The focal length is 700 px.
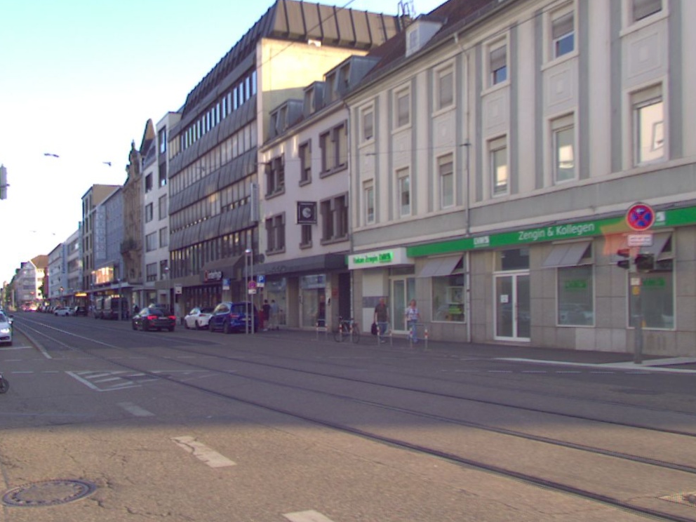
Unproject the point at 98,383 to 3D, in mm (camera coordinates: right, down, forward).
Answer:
(-4379, 2084, 11744)

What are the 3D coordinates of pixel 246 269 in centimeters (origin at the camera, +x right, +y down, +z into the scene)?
(-546, 46, 3703)

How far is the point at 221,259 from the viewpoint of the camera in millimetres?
51734

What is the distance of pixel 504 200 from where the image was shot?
81.8ft

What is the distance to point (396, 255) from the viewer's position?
96.2 ft

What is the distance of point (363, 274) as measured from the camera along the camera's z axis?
3294 cm

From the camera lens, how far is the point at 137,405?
8946 mm

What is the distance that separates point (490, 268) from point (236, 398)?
1715cm

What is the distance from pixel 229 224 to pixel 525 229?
29.9 metres

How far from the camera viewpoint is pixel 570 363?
17.4 m

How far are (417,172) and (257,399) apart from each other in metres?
20.7

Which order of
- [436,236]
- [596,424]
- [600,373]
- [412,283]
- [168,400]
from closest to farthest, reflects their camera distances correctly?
[596,424]
[168,400]
[600,373]
[436,236]
[412,283]

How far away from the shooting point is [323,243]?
36.8 metres

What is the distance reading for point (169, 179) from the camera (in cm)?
6482

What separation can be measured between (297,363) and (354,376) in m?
3.43

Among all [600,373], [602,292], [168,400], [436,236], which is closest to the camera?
[168,400]

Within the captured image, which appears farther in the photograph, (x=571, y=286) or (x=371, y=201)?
(x=371, y=201)

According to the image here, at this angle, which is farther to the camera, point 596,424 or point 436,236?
point 436,236

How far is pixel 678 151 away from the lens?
19.4 metres

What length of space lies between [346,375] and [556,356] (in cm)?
795

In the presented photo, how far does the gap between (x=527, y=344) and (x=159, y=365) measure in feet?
41.6

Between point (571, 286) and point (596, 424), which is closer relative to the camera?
point (596, 424)

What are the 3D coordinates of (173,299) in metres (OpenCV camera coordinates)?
(-16.64, 3.53, 65.24)
